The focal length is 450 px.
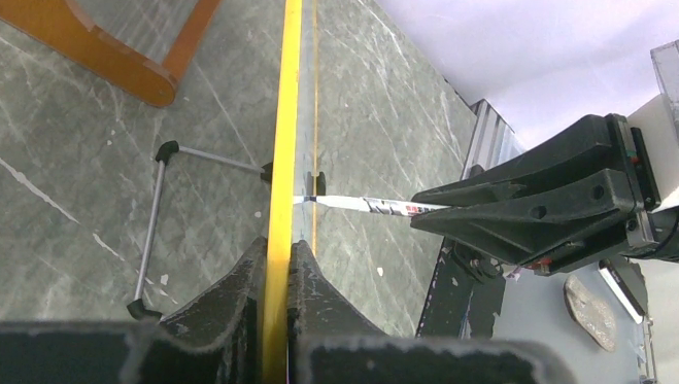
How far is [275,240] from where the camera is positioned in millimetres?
120

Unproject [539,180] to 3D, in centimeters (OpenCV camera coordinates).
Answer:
(12.1, -0.7, 28.1)

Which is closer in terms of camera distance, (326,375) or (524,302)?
(326,375)

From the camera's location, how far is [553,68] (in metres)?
0.776

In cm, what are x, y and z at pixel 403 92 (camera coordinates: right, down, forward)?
(9.4, -15.0, 67.7)

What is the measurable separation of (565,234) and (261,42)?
385 mm

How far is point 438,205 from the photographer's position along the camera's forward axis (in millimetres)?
307

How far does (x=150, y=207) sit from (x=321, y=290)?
29.0 cm

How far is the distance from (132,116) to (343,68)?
0.315m

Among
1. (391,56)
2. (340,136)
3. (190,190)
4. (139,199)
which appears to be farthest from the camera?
(391,56)

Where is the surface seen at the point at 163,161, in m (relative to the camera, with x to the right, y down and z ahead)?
(-0.150, -0.026, 0.366)

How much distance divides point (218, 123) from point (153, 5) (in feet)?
0.450

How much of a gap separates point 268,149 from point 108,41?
177 mm

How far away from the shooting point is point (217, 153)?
0.409 metres

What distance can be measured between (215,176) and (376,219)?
8.12 inches

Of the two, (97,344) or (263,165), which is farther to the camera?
(263,165)

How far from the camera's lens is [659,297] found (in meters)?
0.968

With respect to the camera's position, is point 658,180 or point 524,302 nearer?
point 658,180

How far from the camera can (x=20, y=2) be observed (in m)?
0.307

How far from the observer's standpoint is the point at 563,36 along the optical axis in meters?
0.740

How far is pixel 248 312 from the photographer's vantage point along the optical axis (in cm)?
8.5

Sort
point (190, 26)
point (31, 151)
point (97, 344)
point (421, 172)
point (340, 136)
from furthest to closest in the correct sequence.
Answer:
point (421, 172), point (340, 136), point (190, 26), point (31, 151), point (97, 344)

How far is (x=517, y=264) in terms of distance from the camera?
0.311 m
